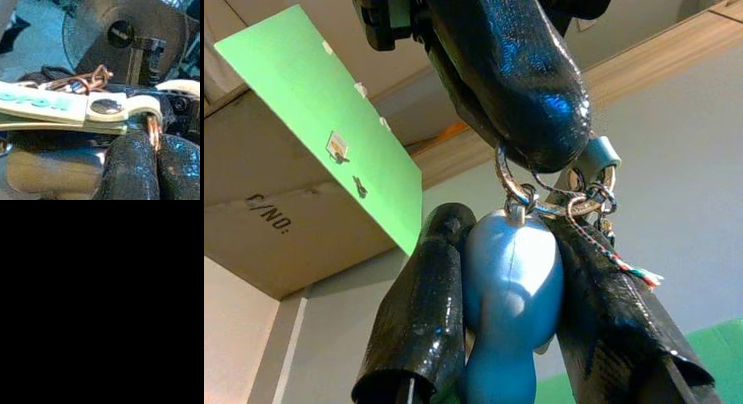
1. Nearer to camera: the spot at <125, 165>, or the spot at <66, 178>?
The spot at <125, 165>
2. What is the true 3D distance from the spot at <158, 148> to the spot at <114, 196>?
Roughly 2.8 cm
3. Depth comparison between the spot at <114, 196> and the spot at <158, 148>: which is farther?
The spot at <158, 148>
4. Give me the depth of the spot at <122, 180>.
Roughly 7.0 cm
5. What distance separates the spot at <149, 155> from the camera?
Roughly 8.2 cm
